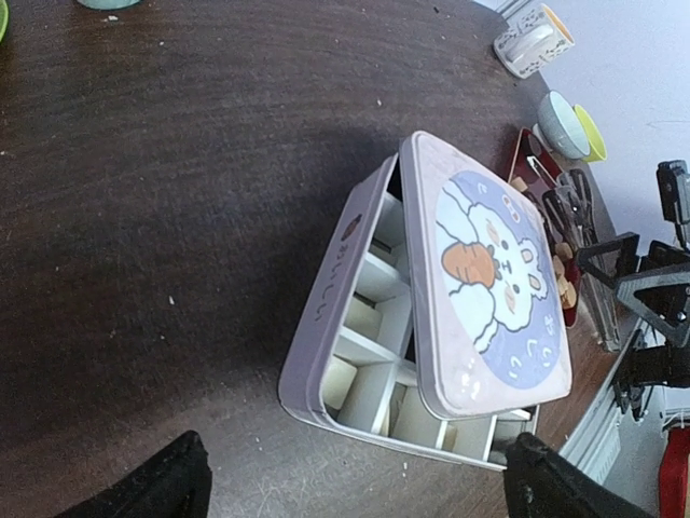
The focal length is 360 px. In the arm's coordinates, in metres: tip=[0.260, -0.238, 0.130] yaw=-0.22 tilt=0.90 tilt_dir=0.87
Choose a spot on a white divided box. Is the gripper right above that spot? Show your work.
White divided box: pixel (348, 378)
Going straight down, the gripper lands at: (252, 421)
Offset right in the image ≈ 0.051 m
Offset up in the image ≈ 0.028 m
Image right, in the arm's axes = (cos(yaw), sin(yaw)) = (cos(-0.22), sin(-0.22)) = (0.976, -0.218)
Image up, in the arm's axes = (-sin(yaw), cos(yaw)) = (0.218, 0.976)
Move = offset right · image right + offset up · image up = 0.051 · (0.976, -0.218) + 0.028 · (0.218, 0.976) = (0.056, 0.016) m
Target = tip + move = (0.260, -0.238) + (0.056, 0.016) = (0.316, -0.222) m
Distance to move = √(0.056² + 0.016²) = 0.058 m
Lined up (within 0.02 m)? 0.058 ≥ 0.02, so no
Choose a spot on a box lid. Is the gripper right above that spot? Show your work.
Box lid: pixel (490, 328)
Going straight down, the gripper lands at: (252, 421)
Offset right in the image ≈ 0.114 m
Offset up in the image ≈ 0.053 m
Image right, in the arm's axes = (cos(yaw), sin(yaw)) = (cos(-0.22), sin(-0.22)) = (0.976, -0.218)
Image up, in the arm's axes = (-sin(yaw), cos(yaw)) = (0.218, 0.976)
Move = offset right · image right + offset up · image up = 0.114 · (0.976, -0.218) + 0.053 · (0.218, 0.976) = (0.123, 0.027) m
Target = tip + move = (0.260, -0.238) + (0.123, 0.027) = (0.383, -0.211) m
Distance to move = √(0.123² + 0.027²) = 0.126 m
Lined up (within 0.02 m)? 0.126 ≥ 0.02, so no
